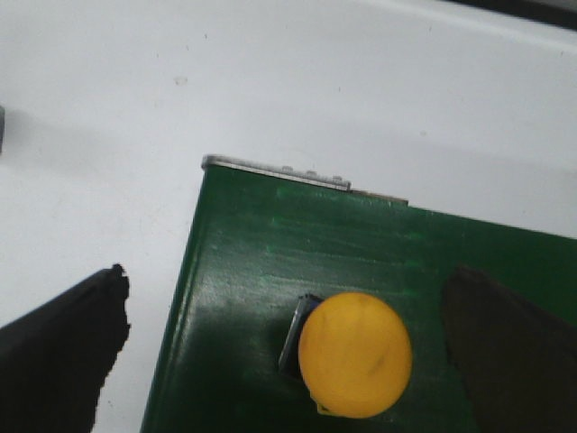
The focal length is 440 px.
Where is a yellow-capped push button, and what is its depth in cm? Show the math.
Pixel: (355, 356)
Edges: (298, 355), (411, 355)
Apparent size = 411 − 298 = 113 px
Real size ≈ 3.9 cm
Distance from the camera = focal length × real size ÷ apparent size = 440 × 3.9 ÷ 113 = 15.2 cm
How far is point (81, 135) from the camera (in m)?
0.30
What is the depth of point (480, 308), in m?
0.09
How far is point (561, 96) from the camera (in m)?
0.34
